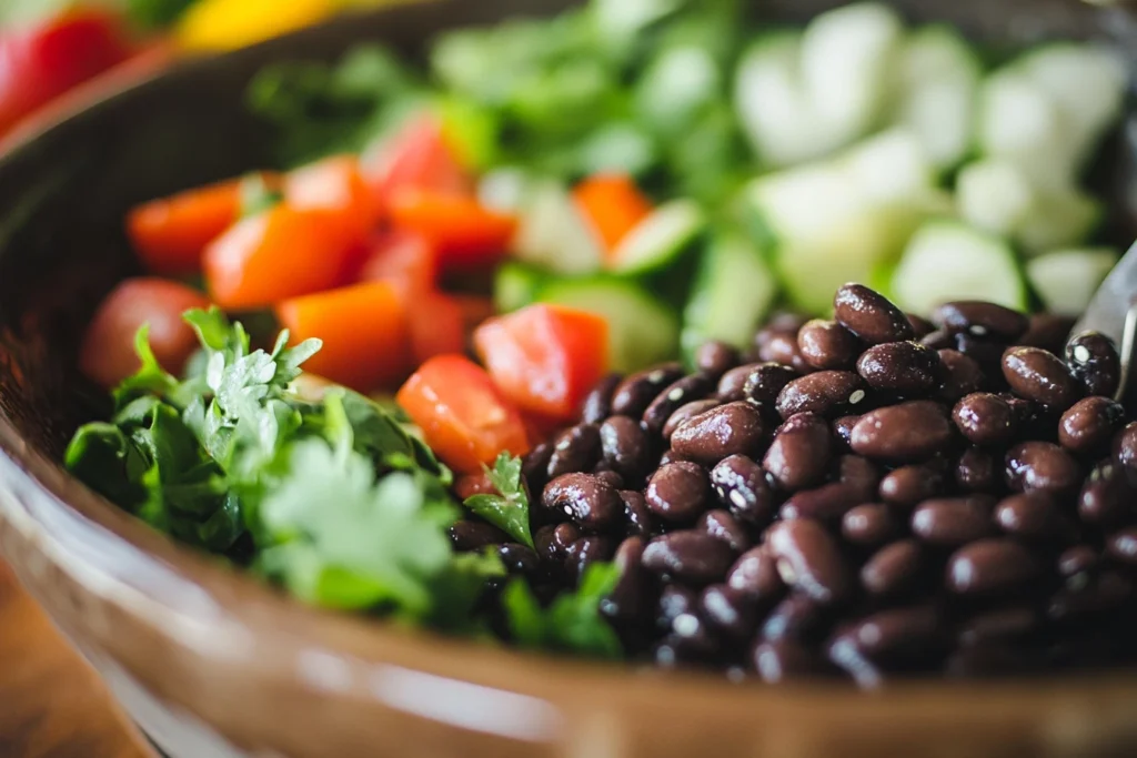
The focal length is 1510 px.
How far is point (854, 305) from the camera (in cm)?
19.2
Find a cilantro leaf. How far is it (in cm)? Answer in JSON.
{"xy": [565, 616], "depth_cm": 16.7}
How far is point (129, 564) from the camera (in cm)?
15.9
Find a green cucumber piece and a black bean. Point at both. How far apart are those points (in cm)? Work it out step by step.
Green cucumber piece: at (623, 317), depth ≈ 24.3 cm
Black bean: at (902, 432), depth ≈ 17.7 cm
Gap across the image ≈ 3.4 cm
Depth gap = 24.3 − 17.7 = 6.6 cm
Total distance = √(gap across the image² + depth gap²) = √(3.4² + 6.6²) = 7.4 cm
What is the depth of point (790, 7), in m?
0.304
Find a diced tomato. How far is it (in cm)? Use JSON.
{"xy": [279, 256], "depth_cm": 23.7}
